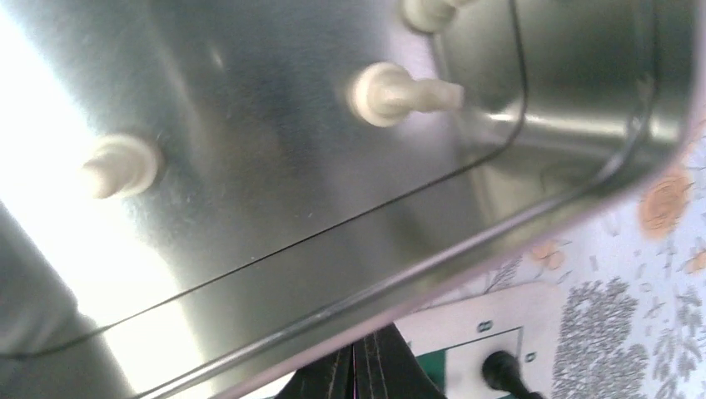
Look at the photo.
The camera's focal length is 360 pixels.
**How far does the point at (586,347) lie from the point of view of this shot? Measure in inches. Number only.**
6.9

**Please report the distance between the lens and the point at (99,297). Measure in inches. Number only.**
4.6

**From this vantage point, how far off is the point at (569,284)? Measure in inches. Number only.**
6.3

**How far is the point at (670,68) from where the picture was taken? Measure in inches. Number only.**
4.3

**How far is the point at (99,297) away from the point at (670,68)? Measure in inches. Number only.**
7.7

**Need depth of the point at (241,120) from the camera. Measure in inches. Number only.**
4.6

